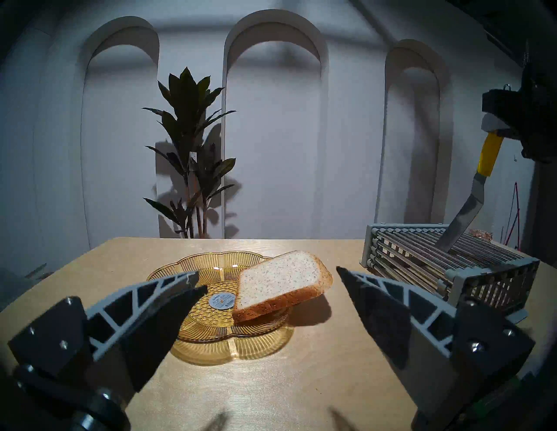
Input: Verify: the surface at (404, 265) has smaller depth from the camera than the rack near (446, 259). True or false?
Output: false
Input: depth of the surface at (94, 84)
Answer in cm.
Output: 146.4
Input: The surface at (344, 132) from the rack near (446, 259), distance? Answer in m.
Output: 1.544
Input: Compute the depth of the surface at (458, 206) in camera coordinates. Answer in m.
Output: 1.843
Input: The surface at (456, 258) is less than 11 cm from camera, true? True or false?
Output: false
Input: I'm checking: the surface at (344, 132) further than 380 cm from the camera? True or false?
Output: false
